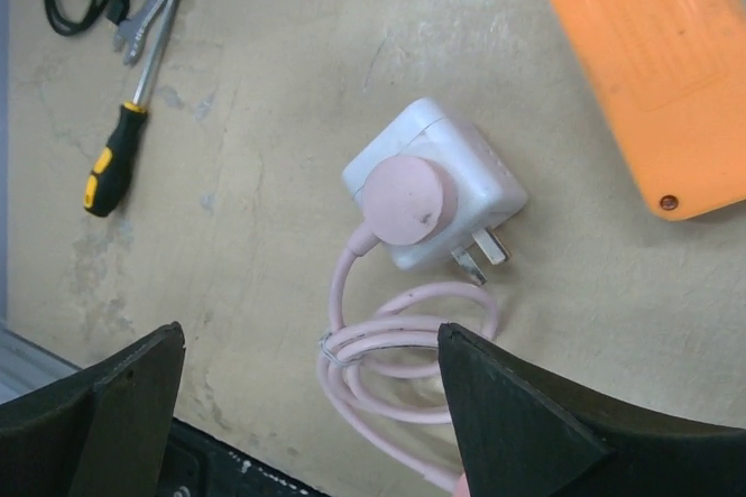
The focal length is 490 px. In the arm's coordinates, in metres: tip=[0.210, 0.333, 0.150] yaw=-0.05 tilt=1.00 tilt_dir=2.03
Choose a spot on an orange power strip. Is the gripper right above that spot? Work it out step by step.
Orange power strip: pixel (677, 61)
Going straight down, the gripper lands at: (467, 305)
Error right in the image ≈ 0.090 m
Error up in the image ≈ 0.096 m
Image right, in the arm's axes = (cos(yaw), sin(yaw)) = (cos(-0.05), sin(-0.05)) = (0.999, -0.050)
Image up, in the arm's axes = (-sin(yaw), cos(yaw)) = (0.050, 0.999)
Move = error right × image right + error up × image up = 0.090 × (0.999, -0.050) + 0.096 × (0.050, 0.999) = (0.095, 0.091) m
Target = tip + move = (0.210, 0.333) + (0.095, 0.091) = (0.305, 0.424) m
Length of the move = √(0.095² + 0.091²) = 0.132 m
Lined up (within 0.02 m)? 0.132 ≥ 0.02, so no
